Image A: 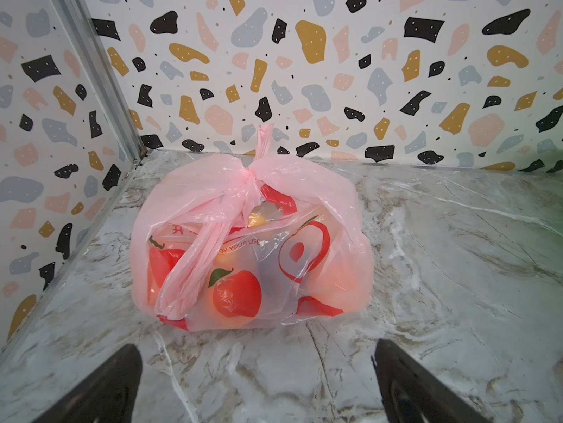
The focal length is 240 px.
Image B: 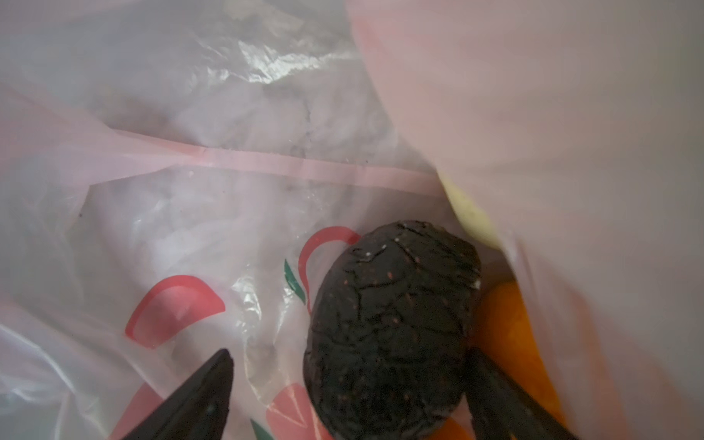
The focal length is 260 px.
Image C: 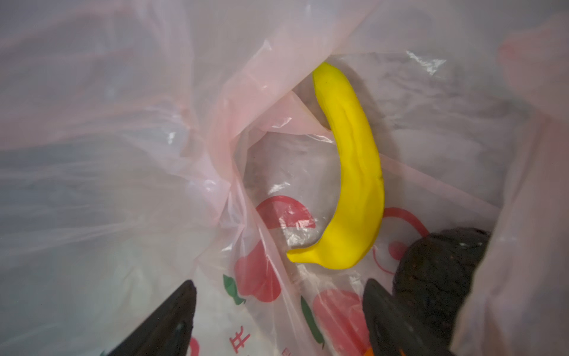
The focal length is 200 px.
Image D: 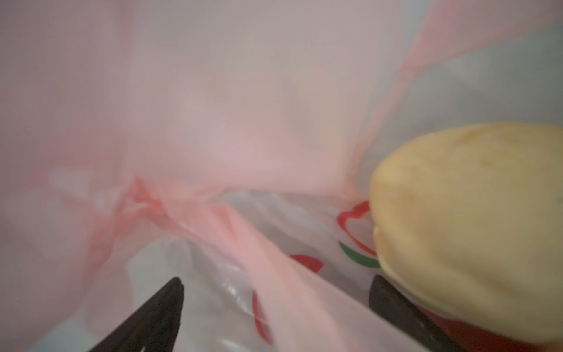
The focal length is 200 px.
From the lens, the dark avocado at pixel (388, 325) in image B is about 3.1 in away.
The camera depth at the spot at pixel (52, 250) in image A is 13.3 in.
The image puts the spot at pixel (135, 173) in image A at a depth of 17.9 in.
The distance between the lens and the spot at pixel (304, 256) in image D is 5.5 in.
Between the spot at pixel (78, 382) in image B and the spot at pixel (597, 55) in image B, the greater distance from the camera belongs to the spot at pixel (78, 382) in image B.
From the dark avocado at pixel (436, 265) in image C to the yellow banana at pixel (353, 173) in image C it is 2.8 in.
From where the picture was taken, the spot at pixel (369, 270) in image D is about 4.8 in away.
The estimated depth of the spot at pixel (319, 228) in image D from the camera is 5.6 in.
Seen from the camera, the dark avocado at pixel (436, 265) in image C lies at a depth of 4.7 in.
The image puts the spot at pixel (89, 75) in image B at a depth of 5.4 in.
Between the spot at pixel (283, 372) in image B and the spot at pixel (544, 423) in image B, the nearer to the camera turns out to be the spot at pixel (544, 423) in image B.
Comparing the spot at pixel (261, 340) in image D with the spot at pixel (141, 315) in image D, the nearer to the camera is the spot at pixel (141, 315) in image D.
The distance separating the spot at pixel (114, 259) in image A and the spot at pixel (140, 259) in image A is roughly 5.7 in.
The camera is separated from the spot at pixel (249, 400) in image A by 9.0 in.
